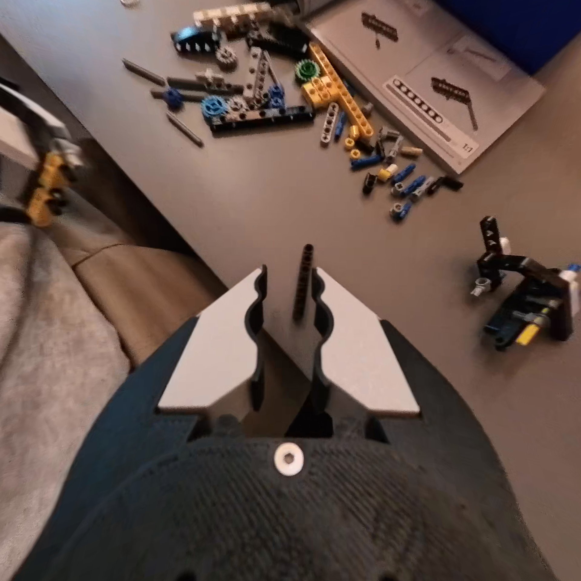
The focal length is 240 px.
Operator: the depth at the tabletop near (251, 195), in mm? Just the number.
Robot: 192
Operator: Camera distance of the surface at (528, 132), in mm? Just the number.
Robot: 213
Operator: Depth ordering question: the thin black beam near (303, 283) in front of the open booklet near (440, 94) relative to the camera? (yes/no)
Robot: Yes
